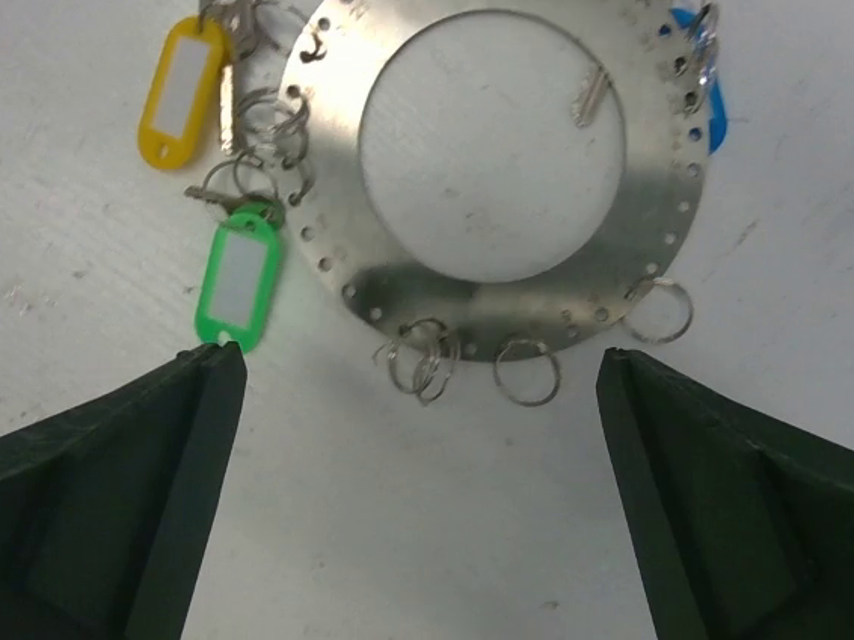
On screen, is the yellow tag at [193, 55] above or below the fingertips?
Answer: Above.
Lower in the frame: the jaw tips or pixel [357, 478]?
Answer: Pixel [357, 478].
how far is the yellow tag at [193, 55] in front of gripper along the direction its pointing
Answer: 9.8 centimeters.
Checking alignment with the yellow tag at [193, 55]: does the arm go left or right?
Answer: Left.
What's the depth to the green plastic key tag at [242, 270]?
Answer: 21.0 centimeters.
